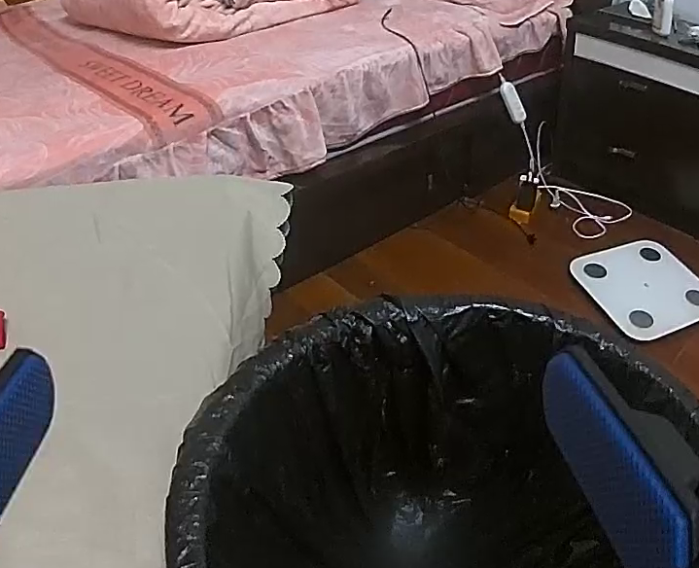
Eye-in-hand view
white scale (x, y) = [644, 289]
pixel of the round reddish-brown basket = Not found
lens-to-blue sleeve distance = Blue sleeve not found
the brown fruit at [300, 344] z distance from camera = Not in view
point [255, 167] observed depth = 108 cm
